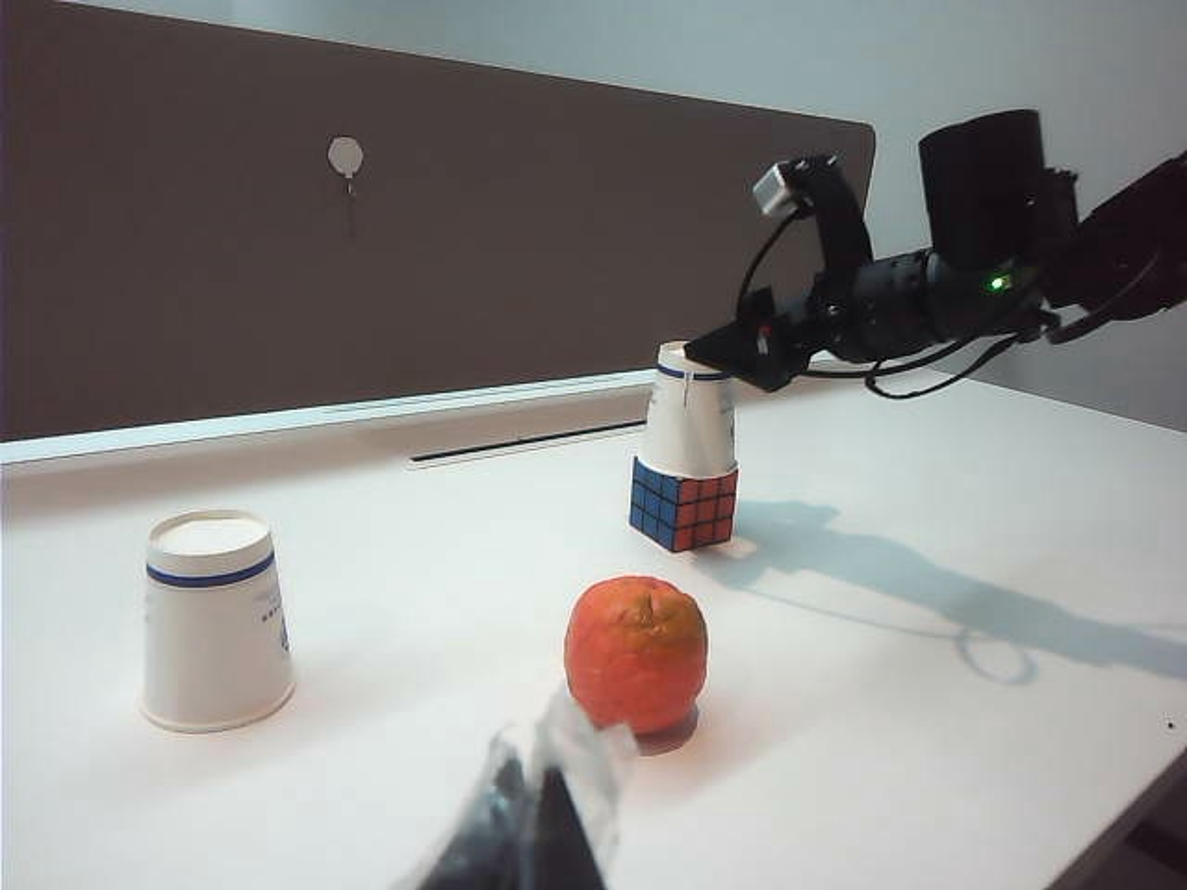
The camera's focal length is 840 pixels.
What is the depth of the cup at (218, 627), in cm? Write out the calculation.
Physical span ≈ 9.9 cm
Opposite edges: (218, 510), (218, 729)
Span in the image = 729 − 510 = 219 px
Distance = focal length × physical span ÷ span in the image = 840 × 9.9 ÷ 219 = 38.0 cm
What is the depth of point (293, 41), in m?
0.692
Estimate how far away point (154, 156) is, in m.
0.658
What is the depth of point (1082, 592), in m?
0.596
